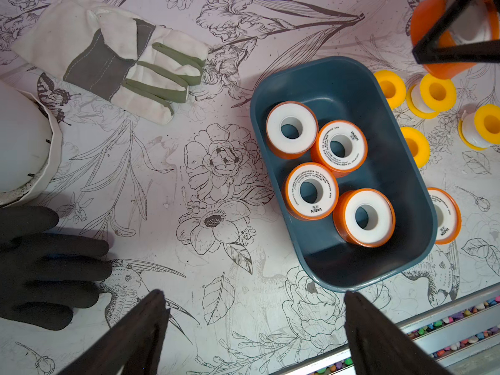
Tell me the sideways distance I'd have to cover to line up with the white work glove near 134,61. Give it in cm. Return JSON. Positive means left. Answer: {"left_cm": 18.2}
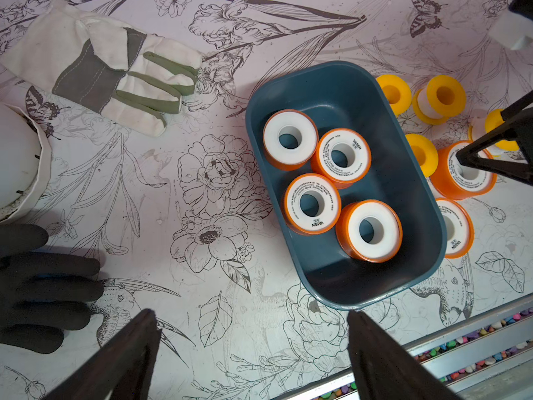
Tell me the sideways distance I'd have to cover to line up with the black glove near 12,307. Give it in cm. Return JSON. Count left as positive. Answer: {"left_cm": 26.1}
